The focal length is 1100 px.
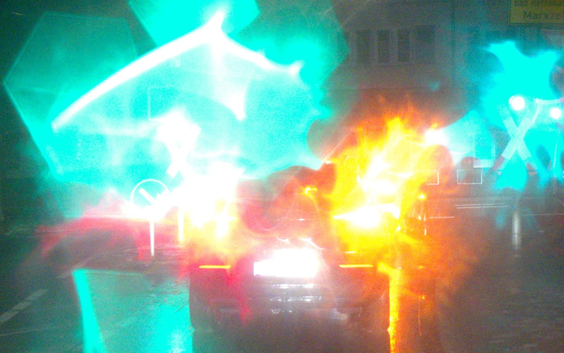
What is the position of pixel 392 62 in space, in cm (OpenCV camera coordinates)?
(412, -419, 4090)

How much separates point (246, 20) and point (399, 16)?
19.0 ft

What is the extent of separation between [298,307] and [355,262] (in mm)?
607

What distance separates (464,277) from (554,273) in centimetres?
118

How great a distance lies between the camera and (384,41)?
4106cm

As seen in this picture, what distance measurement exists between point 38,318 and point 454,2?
105ft

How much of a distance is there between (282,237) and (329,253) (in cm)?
41

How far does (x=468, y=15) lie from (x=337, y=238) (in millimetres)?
32632

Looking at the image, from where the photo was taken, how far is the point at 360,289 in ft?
29.8

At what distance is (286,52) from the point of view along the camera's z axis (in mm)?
41635

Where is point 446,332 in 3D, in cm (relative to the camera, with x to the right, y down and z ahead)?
(145, 137, 972)

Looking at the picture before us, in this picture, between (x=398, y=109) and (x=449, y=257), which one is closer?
(x=449, y=257)

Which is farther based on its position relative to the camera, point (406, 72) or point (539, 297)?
point (406, 72)

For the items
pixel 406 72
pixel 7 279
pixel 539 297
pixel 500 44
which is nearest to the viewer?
pixel 539 297

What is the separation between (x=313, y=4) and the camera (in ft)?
136

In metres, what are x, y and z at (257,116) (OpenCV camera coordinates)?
(-0.88, -2.19, 40.27)

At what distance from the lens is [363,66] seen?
1615 inches

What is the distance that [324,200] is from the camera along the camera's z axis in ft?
30.1

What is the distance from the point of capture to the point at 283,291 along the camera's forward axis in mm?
9117

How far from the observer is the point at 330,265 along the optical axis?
30.0 ft

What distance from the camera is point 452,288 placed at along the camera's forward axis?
1239cm

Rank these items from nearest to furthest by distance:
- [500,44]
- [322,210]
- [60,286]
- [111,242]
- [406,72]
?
[322,210] → [60,286] → [111,242] → [406,72] → [500,44]

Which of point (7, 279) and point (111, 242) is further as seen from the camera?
point (111, 242)
